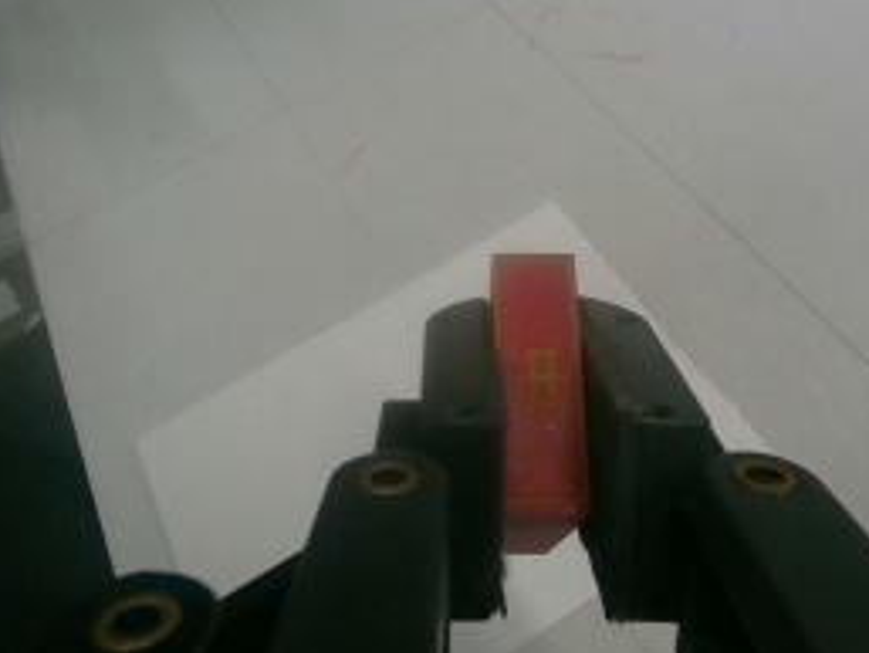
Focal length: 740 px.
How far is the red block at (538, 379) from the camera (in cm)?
10.1
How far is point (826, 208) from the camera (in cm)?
21.8
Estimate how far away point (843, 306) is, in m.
0.201
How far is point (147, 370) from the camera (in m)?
0.229
